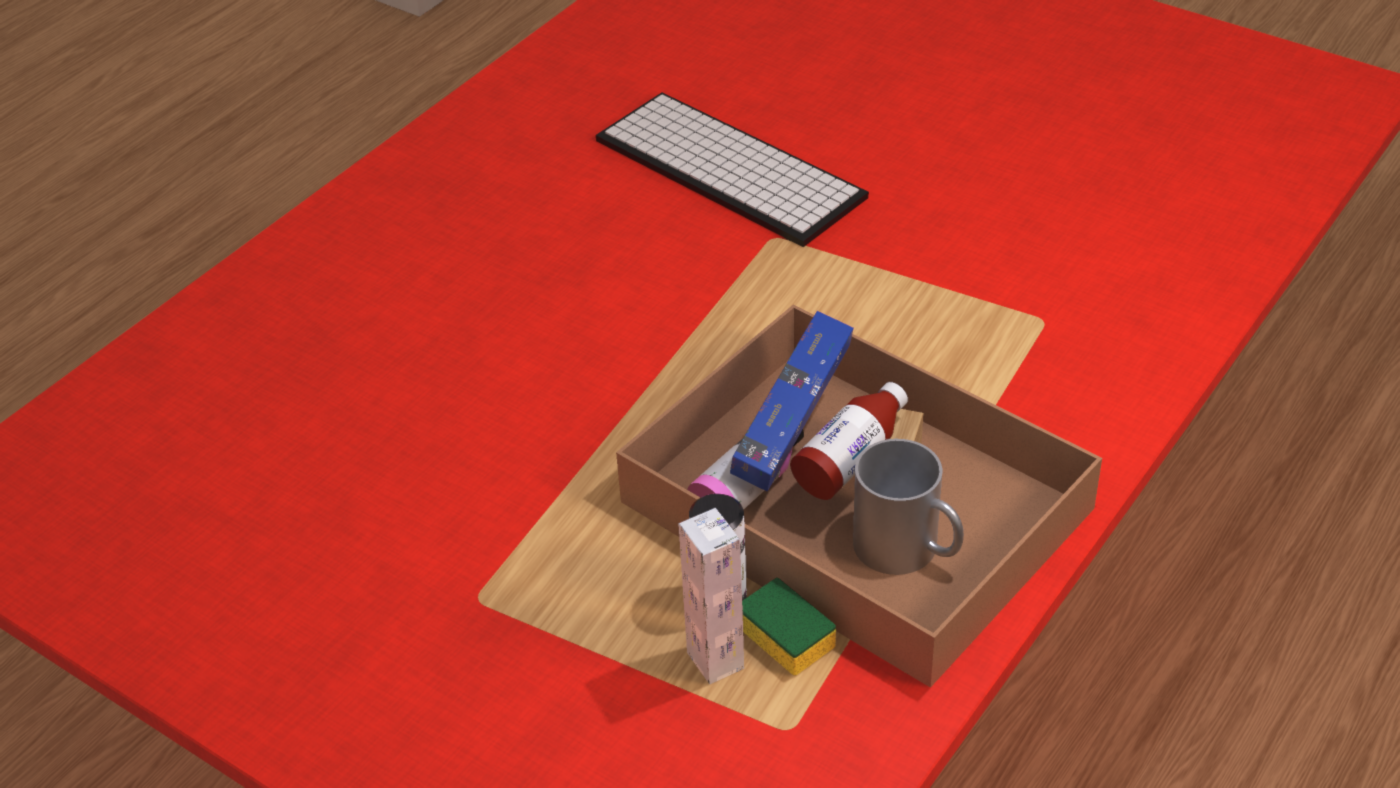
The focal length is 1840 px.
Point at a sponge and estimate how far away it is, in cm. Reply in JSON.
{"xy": [787, 626], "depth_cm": 178.6}
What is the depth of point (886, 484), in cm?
189.9
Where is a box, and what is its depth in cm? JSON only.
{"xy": [791, 401], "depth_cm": 190.5}
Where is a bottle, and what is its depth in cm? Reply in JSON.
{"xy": [846, 441], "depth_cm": 186.9}
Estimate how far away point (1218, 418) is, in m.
3.051
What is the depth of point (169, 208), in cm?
358.6
